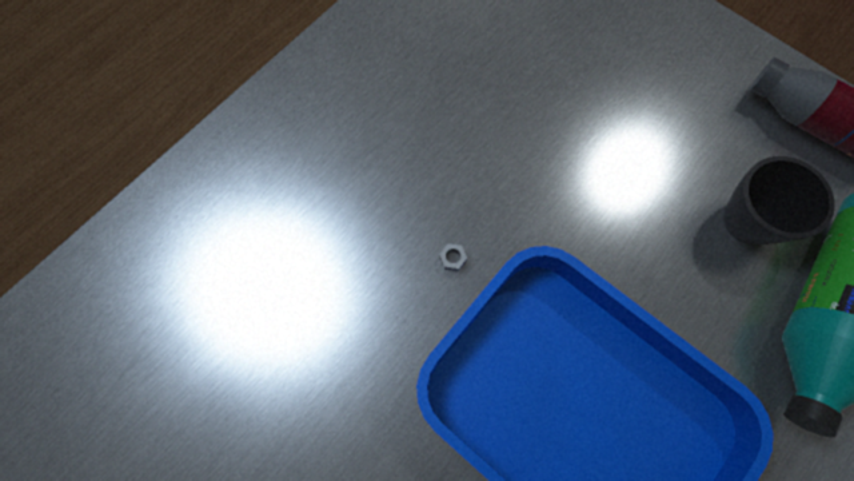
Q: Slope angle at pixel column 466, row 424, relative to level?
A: 0°
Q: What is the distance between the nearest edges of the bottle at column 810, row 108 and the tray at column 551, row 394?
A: 22.1 centimetres
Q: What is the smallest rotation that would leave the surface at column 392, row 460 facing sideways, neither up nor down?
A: 90°
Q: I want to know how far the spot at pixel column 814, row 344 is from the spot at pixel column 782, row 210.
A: 11.8 centimetres
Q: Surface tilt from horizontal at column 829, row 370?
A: 43°
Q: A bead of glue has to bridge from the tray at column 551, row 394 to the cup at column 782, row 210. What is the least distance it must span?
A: 10.0 centimetres
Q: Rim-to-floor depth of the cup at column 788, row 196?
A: 5.1 centimetres
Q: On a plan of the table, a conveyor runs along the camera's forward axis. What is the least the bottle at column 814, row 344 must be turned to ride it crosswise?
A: 57°
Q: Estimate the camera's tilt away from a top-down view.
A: 18°
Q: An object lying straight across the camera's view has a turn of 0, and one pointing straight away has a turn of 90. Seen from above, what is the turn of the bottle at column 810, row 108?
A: 37°
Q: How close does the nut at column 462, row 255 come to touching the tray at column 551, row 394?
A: 2.8 centimetres
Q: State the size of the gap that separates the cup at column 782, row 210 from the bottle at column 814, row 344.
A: 1.5 centimetres
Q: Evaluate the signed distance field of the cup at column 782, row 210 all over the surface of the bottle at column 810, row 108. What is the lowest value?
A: 6.3 centimetres
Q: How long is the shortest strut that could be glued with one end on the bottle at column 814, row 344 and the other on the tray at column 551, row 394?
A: 1.5 centimetres
